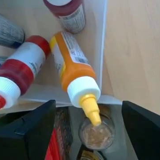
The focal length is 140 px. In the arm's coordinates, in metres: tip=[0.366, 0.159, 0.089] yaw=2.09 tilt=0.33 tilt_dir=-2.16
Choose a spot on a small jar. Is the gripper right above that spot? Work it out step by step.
Small jar: pixel (97, 133)
Going straight down, the gripper lands at: (88, 106)
Gap right in the image ≈ 0.007 m
Gap up in the image ≈ -0.035 m
Image right, in the arm's axes = (cos(yaw), sin(yaw)) = (cos(2.09), sin(2.09)) = (-0.496, 0.868)
Image up, in the arm's axes = (-sin(yaw), cos(yaw)) = (-0.868, -0.496)
Move = gap right × image right + gap up × image up = 0.007 × (-0.496, 0.868) + (-0.035) × (-0.868, -0.496) = (0.027, 0.023) m
New position = tip + move = (0.366, 0.159) + (0.027, 0.023) = (0.393, 0.182) m
Distance to move = √(0.027² + 0.023²) = 0.035 m
Lined up (within 0.02 m)? 0.035 ≥ 0.02, so no
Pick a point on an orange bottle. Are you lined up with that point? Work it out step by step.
Orange bottle: pixel (73, 62)
Going straight down, the gripper lands at: (88, 106)
Gap right in the image ≈ -0.016 m
Gap up in the image ≈ 0.035 m
Image right, in the arm's axes = (cos(yaw), sin(yaw)) = (cos(2.09), sin(2.09)) = (-0.496, 0.868)
Image up, in the arm's axes = (-sin(yaw), cos(yaw)) = (-0.868, -0.496)
Move = gap right × image right + gap up × image up = -0.016 × (-0.496, 0.868) + 0.035 × (-0.868, -0.496) = (-0.022, -0.031) m
New position = tip + move = (0.366, 0.159) + (-0.022, -0.031) = (0.344, 0.128) m
Distance to move = √((-0.022)² + (-0.031)²) = 0.038 m
Lined up (within 0.02 m)? 0.038 ≥ 0.02, so no
